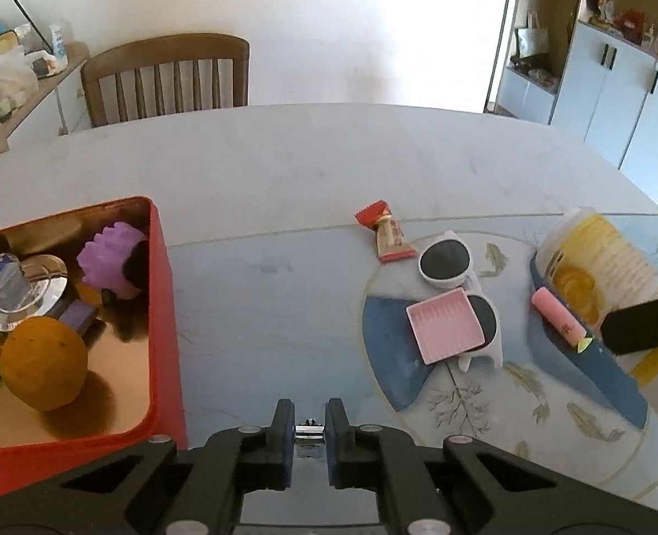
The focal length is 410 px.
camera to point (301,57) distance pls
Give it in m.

1.11 m

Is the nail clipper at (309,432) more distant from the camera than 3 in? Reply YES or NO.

YES

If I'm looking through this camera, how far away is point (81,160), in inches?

17 in

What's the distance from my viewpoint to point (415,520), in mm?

59 mm

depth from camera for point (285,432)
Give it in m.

0.11 m

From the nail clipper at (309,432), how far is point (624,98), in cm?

253 cm

